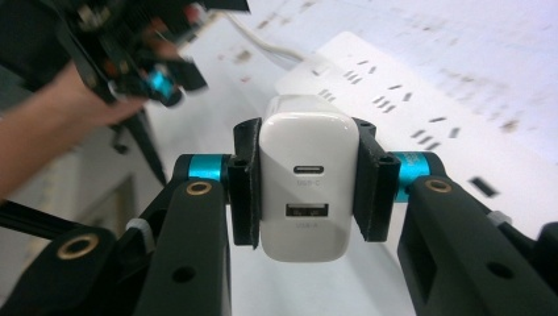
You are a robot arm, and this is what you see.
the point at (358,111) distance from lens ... 209 mm
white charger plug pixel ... (303,178)
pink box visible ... no
